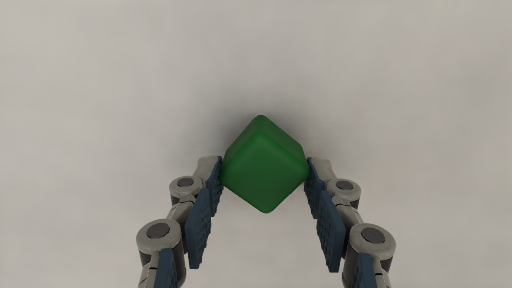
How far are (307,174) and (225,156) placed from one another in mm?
49

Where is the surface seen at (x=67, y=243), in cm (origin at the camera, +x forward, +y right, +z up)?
(20.9, -15.1, -8.0)

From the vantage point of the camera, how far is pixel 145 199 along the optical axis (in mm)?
190

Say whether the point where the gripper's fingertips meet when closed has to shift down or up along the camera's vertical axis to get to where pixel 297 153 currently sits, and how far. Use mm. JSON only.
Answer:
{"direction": "up", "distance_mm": 19}

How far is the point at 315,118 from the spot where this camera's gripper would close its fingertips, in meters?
0.058

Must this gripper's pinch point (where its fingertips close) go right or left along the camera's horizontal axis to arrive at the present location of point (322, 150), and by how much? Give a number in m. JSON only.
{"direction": "right", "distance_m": 0.040}

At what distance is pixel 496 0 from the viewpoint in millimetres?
136

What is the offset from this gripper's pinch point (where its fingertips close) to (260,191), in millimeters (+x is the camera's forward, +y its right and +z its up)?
(1, -2, -1)

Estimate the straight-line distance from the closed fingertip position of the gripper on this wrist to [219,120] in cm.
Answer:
5.5

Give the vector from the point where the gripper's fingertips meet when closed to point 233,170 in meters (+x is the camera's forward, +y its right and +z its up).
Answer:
(-0.003, -0.016, 0.010)

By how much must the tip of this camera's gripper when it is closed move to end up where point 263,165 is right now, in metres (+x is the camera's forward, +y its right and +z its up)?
(-0.005, 0.000, 0.013)

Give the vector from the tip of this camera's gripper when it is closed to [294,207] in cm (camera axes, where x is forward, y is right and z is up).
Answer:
(5.2, 2.4, -2.2)

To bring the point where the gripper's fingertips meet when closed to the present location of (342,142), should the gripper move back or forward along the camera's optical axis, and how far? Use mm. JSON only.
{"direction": "forward", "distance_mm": 31}

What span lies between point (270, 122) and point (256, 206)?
0.049 meters

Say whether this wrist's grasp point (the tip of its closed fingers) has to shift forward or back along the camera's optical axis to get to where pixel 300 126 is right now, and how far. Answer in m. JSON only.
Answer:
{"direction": "forward", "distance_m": 0.028}

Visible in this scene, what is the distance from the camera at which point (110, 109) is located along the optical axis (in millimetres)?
164

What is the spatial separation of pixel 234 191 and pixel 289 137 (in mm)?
47

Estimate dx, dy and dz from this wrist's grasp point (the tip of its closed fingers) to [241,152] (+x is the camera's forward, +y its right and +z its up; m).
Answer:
(-0.006, -0.011, 0.020)

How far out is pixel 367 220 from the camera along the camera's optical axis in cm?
19.3

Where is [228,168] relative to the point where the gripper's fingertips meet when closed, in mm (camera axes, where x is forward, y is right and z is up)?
(-2, -18, 11)
